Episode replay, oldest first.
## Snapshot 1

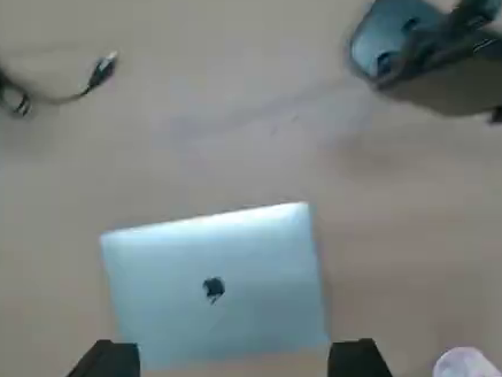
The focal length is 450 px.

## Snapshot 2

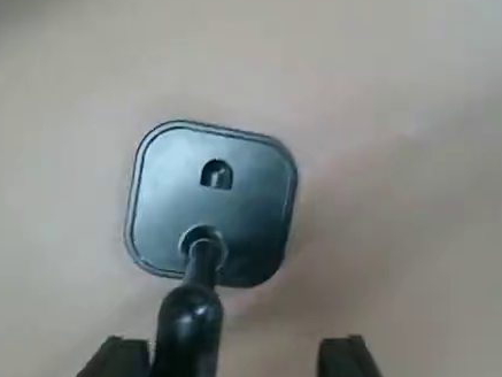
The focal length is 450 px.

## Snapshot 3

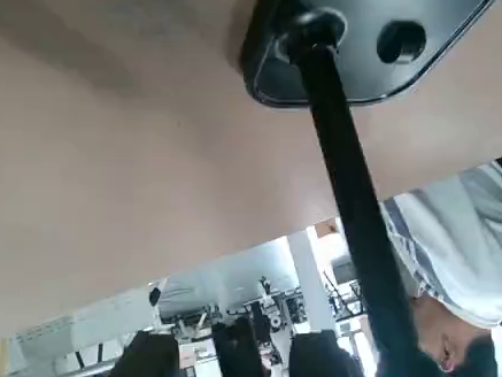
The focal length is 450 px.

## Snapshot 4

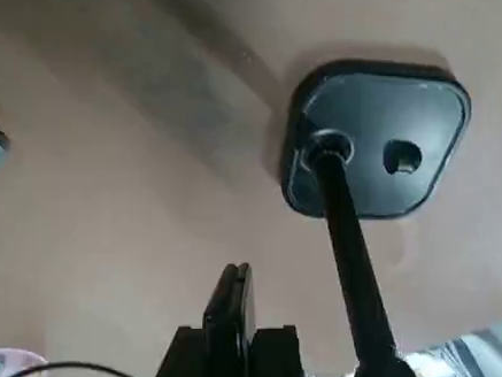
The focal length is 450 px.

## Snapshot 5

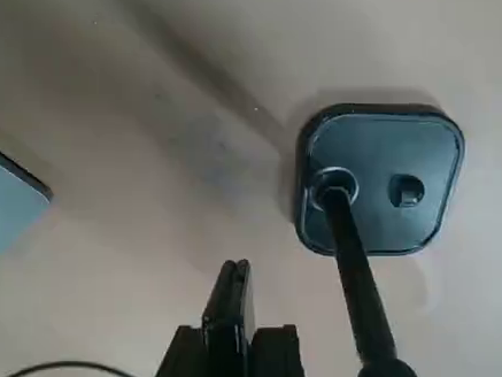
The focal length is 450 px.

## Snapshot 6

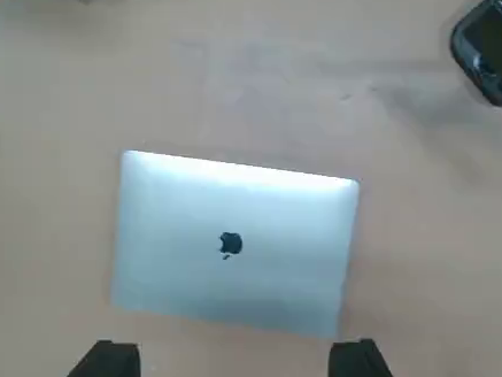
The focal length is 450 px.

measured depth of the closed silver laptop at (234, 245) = 57.4cm
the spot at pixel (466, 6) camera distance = 53.4cm
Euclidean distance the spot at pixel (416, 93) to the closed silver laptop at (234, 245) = 29.8cm
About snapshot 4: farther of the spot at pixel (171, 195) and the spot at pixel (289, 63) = the spot at pixel (171, 195)
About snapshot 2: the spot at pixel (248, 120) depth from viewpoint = 36.1cm
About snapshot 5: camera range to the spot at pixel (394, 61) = 30.1cm
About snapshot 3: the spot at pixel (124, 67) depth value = 24.1cm
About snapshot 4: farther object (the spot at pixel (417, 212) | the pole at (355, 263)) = the spot at pixel (417, 212)
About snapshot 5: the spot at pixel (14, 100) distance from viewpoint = 30.4cm
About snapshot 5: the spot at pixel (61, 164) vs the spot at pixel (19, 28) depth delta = 5.2cm
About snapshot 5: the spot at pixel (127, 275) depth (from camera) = 39.5cm
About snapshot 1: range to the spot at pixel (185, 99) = 62.9cm
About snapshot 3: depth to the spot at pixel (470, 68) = 32.9cm
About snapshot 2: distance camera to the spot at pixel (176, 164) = 34.2cm
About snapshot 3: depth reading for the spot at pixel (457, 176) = 70.0cm
